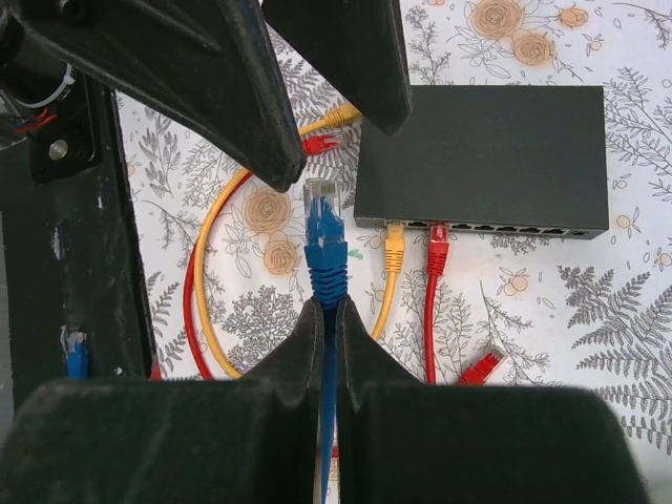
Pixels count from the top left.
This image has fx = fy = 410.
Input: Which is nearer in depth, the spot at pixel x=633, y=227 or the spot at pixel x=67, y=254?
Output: The spot at pixel x=633, y=227
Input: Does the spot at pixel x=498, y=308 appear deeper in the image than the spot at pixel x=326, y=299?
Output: Yep
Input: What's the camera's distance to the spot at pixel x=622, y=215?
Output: About 273 mm
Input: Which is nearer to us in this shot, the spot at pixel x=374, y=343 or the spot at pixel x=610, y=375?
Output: The spot at pixel x=374, y=343
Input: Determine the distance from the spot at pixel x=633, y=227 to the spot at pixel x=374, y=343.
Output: About 255 mm
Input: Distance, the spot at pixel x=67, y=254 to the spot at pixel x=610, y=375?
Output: About 425 mm
